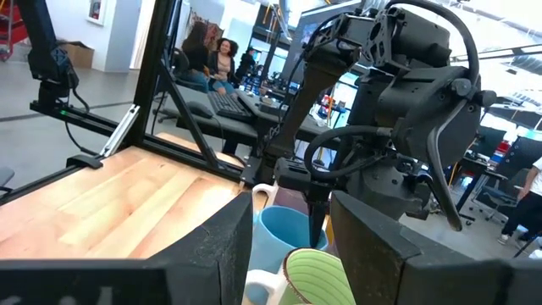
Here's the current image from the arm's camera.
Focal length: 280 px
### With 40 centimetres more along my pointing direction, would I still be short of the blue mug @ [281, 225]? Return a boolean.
false

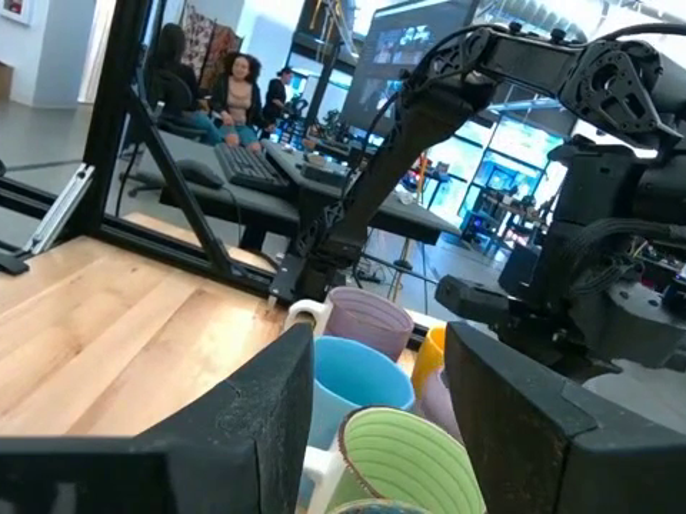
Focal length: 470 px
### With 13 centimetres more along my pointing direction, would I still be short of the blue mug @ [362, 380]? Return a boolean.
true

